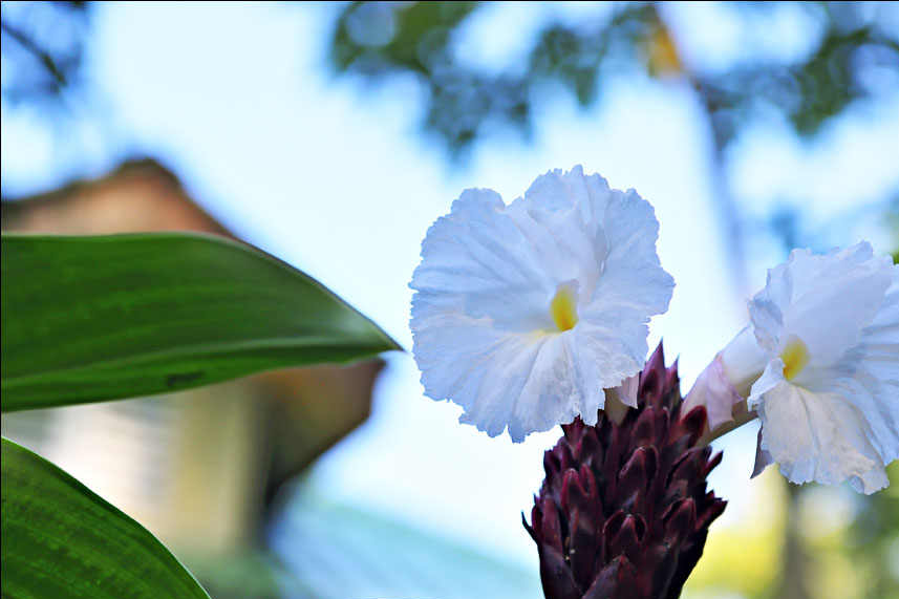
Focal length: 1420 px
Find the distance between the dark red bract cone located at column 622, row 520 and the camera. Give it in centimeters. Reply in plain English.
Along the camera's viewing axis, the dark red bract cone located at column 622, row 520 is 37.1 centimeters out.
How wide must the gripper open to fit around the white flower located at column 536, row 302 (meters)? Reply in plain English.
A gripper closing on the white flower located at column 536, row 302 needs an opening of about 0.077 meters.
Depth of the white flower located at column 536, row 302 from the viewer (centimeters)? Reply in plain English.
Along the camera's viewing axis, the white flower located at column 536, row 302 is 39.7 centimeters out.
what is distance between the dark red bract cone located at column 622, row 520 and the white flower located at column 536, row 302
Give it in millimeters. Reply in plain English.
The estimated distance from the white flower located at column 536, row 302 to the dark red bract cone located at column 622, row 520 is 67 millimeters.
